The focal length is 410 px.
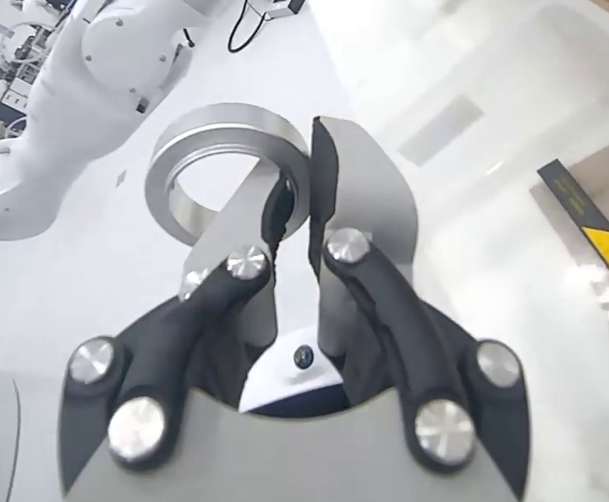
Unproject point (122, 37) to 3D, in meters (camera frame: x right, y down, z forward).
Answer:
(-0.162, -0.185, 0.323)

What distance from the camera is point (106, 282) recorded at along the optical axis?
249.8 cm

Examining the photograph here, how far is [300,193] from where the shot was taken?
12.5 centimetres

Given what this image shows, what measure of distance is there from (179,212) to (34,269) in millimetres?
3976

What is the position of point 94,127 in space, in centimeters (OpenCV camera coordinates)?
(-21.7, -12.4, 39.5)

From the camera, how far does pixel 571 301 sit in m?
0.255

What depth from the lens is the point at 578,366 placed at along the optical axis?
0.809 feet

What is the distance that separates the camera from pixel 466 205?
32.0 cm

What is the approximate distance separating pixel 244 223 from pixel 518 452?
2.70 inches

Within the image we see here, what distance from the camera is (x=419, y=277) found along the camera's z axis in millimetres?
335

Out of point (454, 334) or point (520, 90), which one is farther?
point (520, 90)

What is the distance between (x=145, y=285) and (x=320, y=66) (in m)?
1.446

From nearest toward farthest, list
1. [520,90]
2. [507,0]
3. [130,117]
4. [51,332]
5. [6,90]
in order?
1. [520,90]
2. [507,0]
3. [130,117]
4. [51,332]
5. [6,90]

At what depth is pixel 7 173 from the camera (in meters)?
0.426

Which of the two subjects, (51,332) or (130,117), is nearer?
(130,117)

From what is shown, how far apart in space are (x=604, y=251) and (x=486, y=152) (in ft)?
0.359

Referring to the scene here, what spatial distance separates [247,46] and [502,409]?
280.2 centimetres

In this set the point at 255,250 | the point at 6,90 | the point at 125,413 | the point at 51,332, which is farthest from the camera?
the point at 6,90

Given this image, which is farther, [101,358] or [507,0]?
[507,0]

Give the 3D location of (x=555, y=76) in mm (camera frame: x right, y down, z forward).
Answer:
(175, -118, 259)

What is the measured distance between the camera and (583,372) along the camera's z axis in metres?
0.245

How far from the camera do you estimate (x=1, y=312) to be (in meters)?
3.446

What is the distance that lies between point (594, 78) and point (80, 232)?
347.1cm
